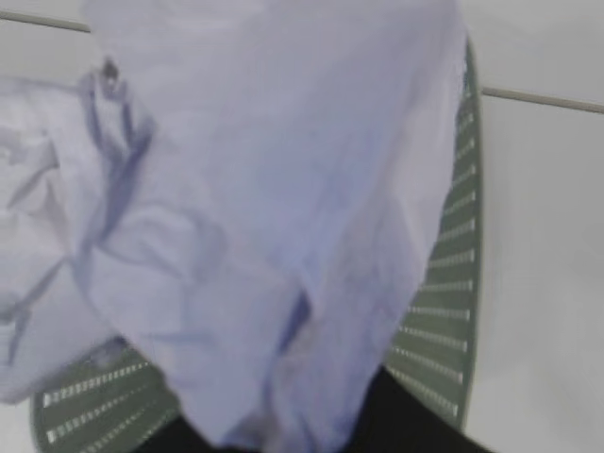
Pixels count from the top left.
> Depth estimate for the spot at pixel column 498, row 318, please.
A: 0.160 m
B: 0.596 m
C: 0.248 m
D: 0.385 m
C
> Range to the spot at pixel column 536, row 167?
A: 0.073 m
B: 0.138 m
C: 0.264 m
C
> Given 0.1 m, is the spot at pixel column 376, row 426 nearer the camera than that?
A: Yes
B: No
A
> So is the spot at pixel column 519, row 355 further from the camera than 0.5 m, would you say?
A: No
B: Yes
A
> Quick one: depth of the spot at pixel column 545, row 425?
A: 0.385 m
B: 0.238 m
B
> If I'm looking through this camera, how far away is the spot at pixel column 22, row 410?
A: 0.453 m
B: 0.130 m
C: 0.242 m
C
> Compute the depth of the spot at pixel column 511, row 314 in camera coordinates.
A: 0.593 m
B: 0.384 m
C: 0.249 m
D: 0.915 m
C
